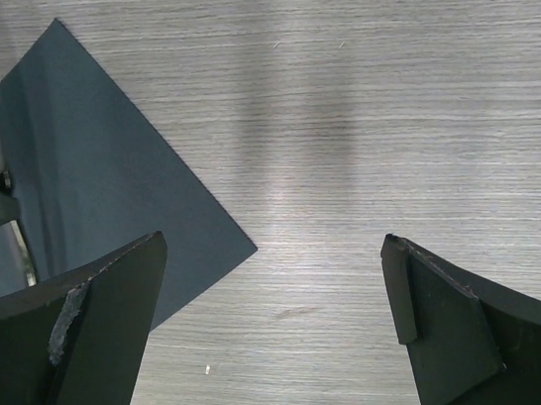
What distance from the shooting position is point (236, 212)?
0.876ft

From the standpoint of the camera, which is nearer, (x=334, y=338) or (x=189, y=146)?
(x=189, y=146)

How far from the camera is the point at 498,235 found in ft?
0.814

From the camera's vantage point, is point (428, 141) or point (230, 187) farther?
point (230, 187)

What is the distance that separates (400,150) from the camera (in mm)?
242

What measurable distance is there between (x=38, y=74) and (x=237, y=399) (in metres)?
0.277

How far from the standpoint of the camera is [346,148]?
247mm

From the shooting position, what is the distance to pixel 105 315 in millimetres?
103

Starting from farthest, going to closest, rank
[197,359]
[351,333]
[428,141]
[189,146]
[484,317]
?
1. [197,359]
2. [351,333]
3. [189,146]
4. [428,141]
5. [484,317]

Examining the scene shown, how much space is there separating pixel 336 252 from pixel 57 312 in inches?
8.06

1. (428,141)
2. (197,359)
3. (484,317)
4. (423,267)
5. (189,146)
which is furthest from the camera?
(197,359)

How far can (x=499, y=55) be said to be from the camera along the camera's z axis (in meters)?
0.221

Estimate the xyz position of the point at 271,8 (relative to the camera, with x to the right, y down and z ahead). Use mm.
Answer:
(1, -117, 231)

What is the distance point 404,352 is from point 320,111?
0.182 meters

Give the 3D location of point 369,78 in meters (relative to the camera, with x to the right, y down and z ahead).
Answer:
(0.060, -0.076, 0.234)

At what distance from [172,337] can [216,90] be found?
0.612 ft

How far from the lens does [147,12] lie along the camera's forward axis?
24.1 centimetres

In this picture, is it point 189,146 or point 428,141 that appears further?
point 189,146

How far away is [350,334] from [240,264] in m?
0.094

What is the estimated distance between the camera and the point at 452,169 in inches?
9.50

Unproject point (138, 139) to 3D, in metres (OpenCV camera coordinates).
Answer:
(-0.089, -0.043, 0.263)

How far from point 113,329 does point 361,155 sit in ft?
0.602

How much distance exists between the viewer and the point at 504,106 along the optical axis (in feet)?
0.747
